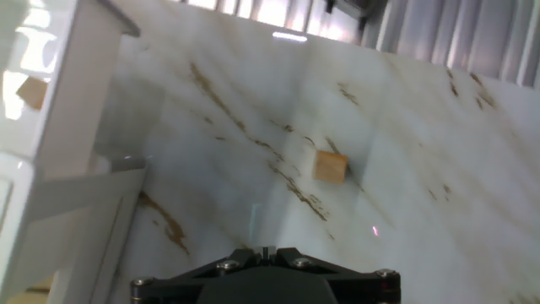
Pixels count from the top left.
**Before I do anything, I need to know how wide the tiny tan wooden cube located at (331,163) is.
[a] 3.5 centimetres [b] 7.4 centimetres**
a

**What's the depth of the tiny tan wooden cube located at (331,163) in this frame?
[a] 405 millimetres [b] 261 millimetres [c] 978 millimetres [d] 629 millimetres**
a

